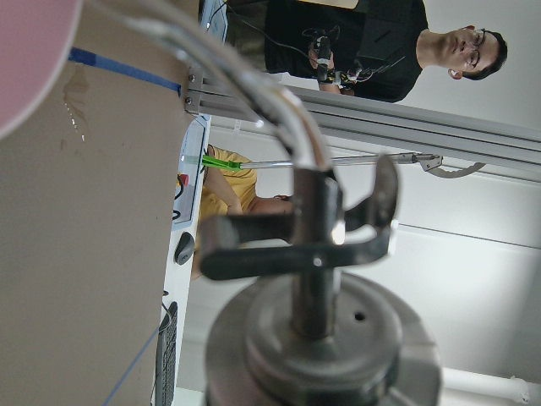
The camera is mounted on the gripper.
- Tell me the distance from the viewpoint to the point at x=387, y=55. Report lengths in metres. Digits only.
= 1.184
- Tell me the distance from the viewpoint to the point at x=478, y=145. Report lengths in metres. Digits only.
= 0.574
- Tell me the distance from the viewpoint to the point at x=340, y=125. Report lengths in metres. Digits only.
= 0.572
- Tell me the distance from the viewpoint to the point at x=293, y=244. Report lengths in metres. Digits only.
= 0.160
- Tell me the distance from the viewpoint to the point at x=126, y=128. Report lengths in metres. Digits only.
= 0.407
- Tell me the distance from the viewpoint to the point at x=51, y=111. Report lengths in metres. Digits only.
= 0.277
